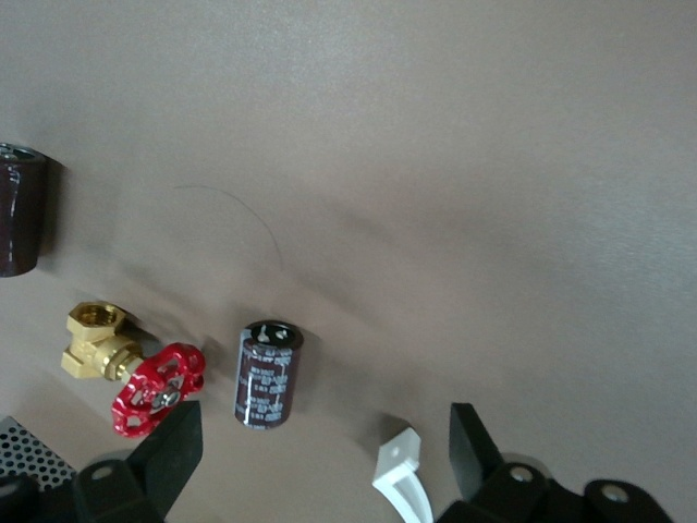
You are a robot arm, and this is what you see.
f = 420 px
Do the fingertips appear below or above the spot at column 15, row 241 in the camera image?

below

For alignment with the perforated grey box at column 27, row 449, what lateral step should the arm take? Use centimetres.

left 19.9 centimetres

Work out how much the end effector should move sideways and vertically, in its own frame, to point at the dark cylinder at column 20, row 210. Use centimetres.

left 15.2 centimetres, then up 8.5 centimetres

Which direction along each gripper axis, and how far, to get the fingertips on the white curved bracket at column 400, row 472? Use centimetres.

right 3.4 centimetres, then down 4.1 centimetres, then forward 3.6 centimetres

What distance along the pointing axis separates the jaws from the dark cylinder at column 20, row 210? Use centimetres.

4.8 centimetres

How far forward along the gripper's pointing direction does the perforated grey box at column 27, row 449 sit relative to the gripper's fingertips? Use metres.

0.100 metres

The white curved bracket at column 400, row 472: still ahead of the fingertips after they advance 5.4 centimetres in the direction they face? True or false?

false

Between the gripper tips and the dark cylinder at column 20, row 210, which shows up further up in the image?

the dark cylinder at column 20, row 210

